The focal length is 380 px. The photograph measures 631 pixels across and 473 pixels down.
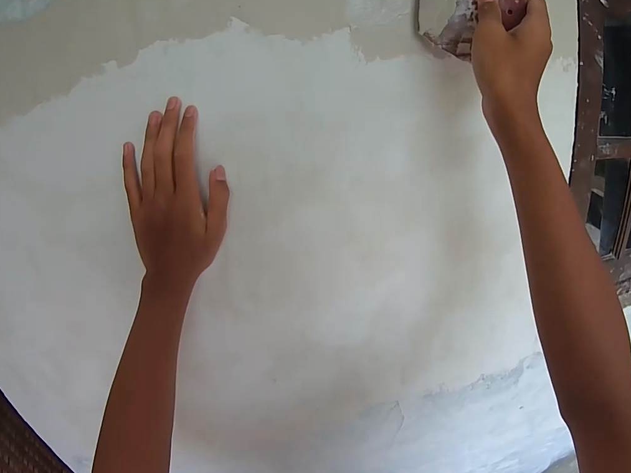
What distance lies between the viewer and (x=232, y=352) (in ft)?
1.46

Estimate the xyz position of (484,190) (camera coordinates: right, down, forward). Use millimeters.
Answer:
(192, -55, 406)

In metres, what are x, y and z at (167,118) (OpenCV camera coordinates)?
(-0.136, -0.106, 0.318)

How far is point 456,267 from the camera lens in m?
0.45

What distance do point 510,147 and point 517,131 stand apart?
0.02 m

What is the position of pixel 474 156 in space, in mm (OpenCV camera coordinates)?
(172, -89, 386)

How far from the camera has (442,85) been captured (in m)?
0.35

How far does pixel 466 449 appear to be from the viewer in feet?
2.24

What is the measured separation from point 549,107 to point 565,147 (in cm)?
6.0

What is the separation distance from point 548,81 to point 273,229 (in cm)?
35.6

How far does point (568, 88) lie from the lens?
1.182 ft

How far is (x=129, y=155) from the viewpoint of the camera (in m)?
0.33

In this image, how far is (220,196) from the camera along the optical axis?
352 millimetres

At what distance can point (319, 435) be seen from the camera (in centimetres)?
55.8

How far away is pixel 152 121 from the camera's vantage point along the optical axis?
1.052 ft
